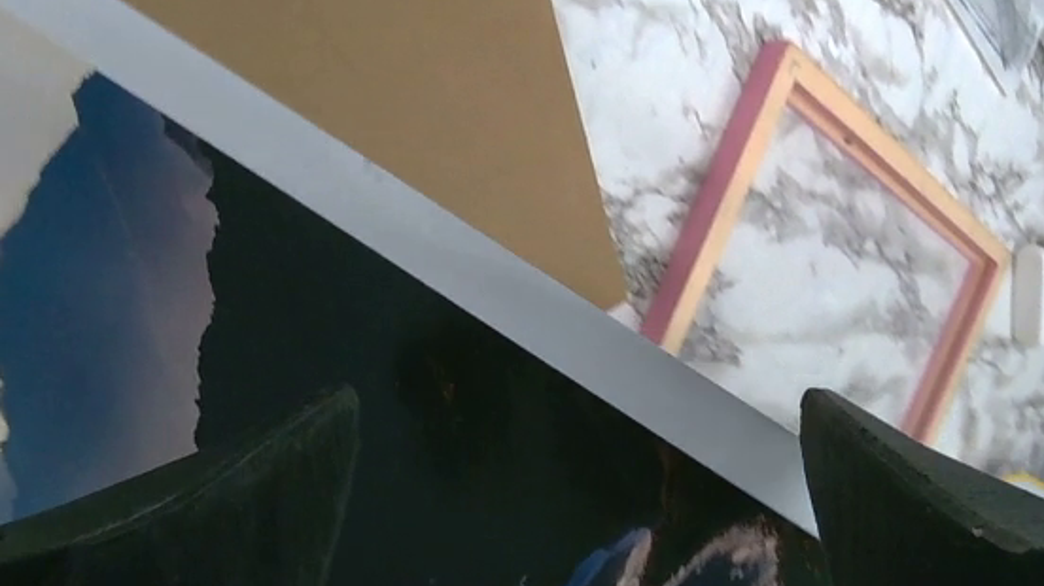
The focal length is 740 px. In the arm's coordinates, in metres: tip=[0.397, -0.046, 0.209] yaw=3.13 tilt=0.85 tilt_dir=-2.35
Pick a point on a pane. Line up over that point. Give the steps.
Pane: pixel (835, 286)
Where the gripper would land: (296, 245)
Error right in the picture ~ 0.347 m
Error up in the picture ~ -0.074 m
Picture right, in the arm's axes = (cos(yaw), sin(yaw)) = (cos(3.13), sin(3.13)) = (-1.000, 0.012)
Picture up, in the arm's axes = (-sin(yaw), cos(yaw)) = (-0.012, -1.000)
Move = error right * picture right + error up * picture up = 0.347 * (-1.000, 0.012) + (-0.074) * (-0.012, -1.000) = (-0.346, 0.078) m
Goal = tip + move = (0.397, -0.046) + (-0.346, 0.078) = (0.051, 0.032) m
Distance to move = sqrt((-0.346)**2 + 0.078**2) = 0.355 m
Lined up to begin with (within 0.02 m)? 0.355 >= 0.02, so no
